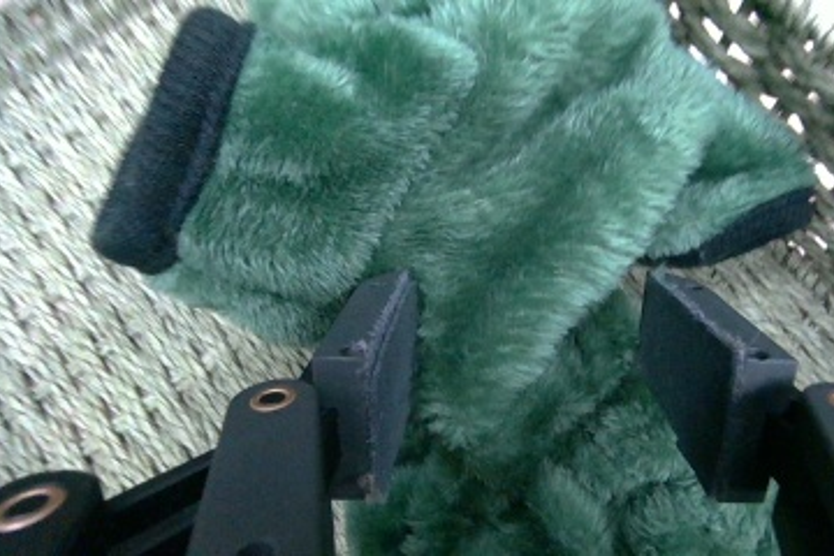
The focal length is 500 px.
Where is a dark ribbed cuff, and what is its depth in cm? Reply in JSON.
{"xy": [167, 158], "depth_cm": 11.6}
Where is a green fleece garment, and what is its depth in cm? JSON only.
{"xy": [496, 144], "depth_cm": 12.1}
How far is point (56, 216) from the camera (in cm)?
17.2
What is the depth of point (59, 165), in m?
0.18
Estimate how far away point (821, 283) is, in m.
0.15
